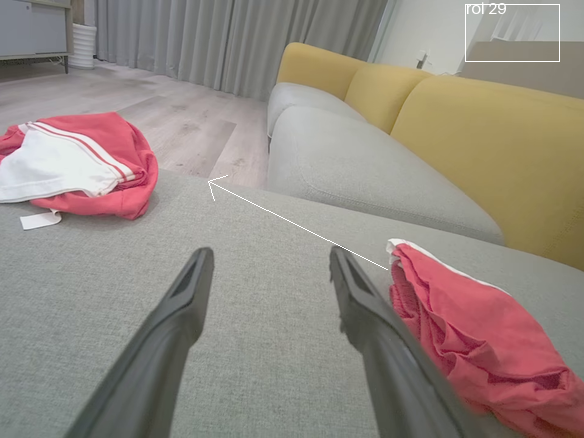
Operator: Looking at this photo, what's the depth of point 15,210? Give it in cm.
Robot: 27.5
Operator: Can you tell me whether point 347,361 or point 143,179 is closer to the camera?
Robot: point 347,361
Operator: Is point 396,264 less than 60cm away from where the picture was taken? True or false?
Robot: true
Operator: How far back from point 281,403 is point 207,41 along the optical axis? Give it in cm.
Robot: 306.5
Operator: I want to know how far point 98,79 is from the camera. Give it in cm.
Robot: 241.7
